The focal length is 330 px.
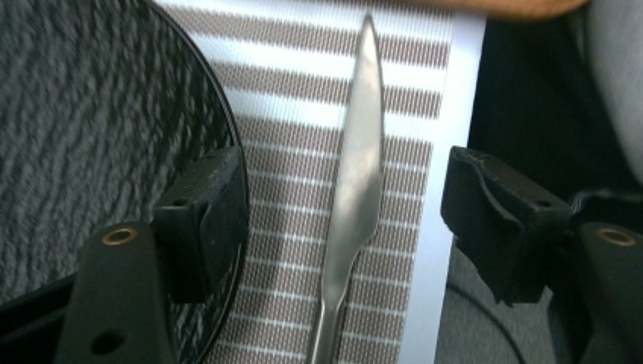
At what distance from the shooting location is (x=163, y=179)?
13.9 cm

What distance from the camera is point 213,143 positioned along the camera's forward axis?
0.134 metres

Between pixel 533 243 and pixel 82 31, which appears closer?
pixel 533 243

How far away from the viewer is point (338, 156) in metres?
0.149

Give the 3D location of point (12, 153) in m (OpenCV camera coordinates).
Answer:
(-0.135, -0.012, 0.143)

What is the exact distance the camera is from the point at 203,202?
7.6 cm

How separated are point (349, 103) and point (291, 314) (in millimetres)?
97

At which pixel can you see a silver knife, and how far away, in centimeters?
(357,173), 14.6 centimeters

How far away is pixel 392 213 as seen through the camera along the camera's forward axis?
5.77 inches

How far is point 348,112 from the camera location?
0.481 ft

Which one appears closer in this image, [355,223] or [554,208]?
[554,208]

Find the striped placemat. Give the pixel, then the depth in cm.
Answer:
[304, 84], 14.9 cm

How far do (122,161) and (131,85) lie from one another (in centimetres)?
3.3

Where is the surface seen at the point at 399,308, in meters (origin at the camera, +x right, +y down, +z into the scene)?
(0.035, 0.056, 0.146)

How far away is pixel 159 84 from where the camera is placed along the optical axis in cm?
13.6

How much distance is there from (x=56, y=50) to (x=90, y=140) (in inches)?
1.59

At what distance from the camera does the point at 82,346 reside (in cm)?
4.8

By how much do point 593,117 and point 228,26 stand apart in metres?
0.221
